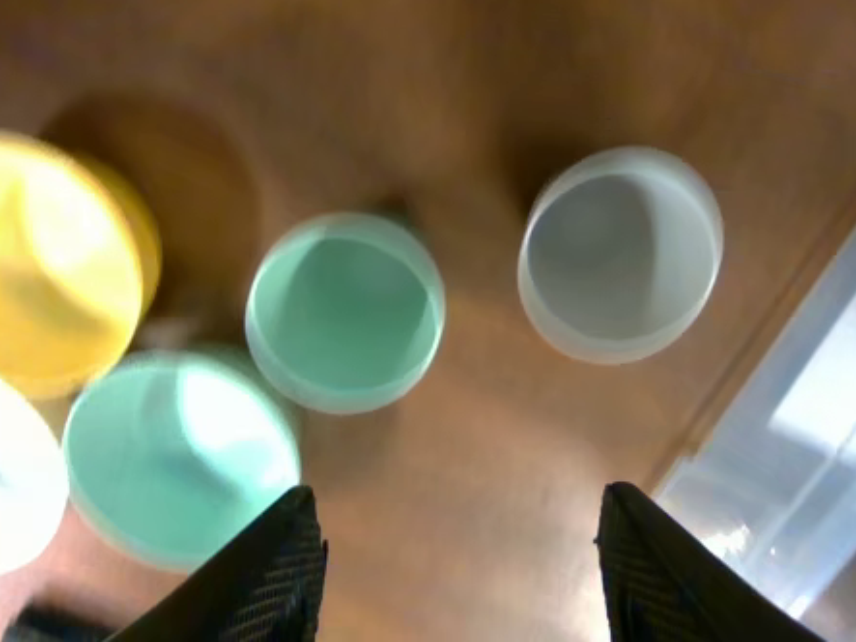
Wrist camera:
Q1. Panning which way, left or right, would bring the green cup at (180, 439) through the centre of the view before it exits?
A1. left

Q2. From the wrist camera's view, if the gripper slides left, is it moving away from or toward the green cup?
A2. toward

